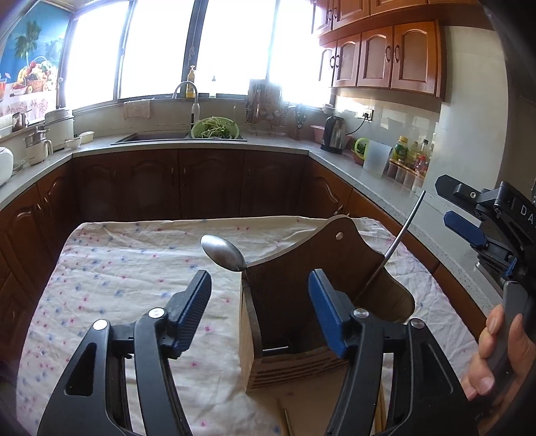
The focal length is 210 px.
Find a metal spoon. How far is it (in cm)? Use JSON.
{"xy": [218, 249], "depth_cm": 13.4}
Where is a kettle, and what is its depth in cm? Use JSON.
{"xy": [334, 143], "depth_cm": 116.4}
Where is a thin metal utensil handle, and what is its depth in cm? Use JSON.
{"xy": [391, 249], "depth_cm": 17.2}
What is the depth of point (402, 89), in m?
0.64
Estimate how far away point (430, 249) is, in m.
0.40
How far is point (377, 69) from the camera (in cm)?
76.4
